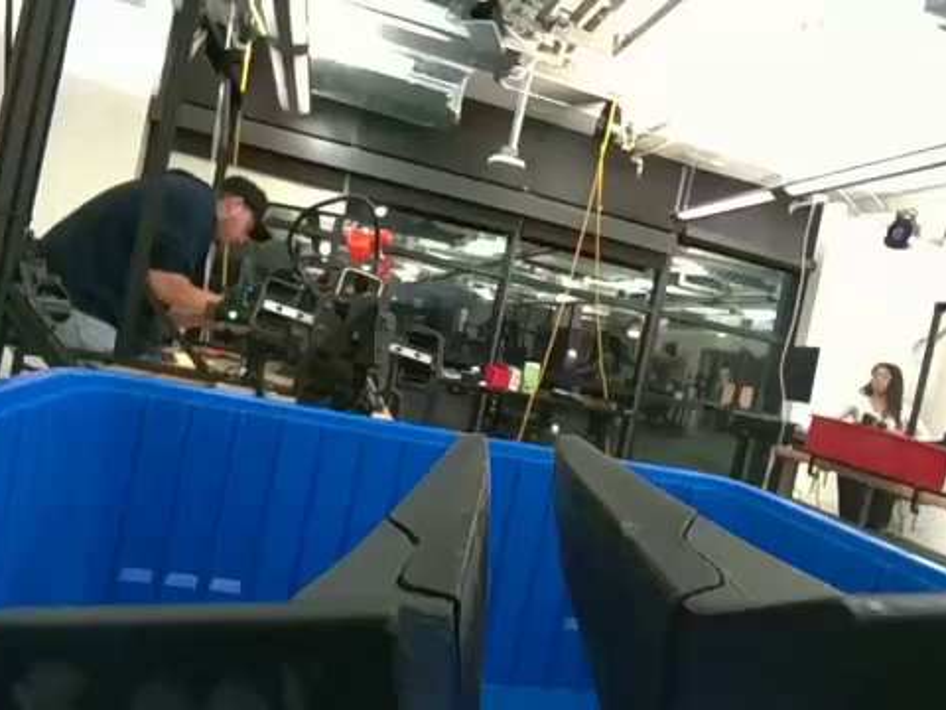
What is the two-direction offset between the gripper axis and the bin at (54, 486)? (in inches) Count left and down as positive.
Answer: +11.3, +6.9
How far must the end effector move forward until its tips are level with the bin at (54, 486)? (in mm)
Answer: 263
